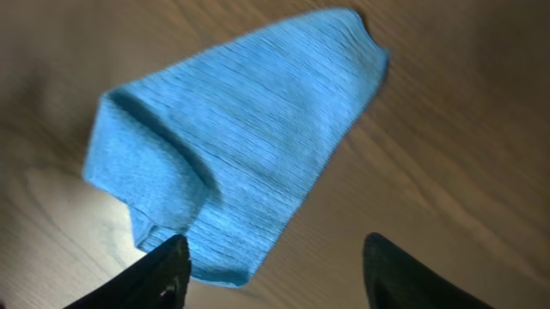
The fingertips would draw level with the cloth at x=218, y=132 after a forward move of 18.4 cm.
For the fingers to line up with the cloth at x=218, y=132, the hand should shift 5.4 cm to the left.
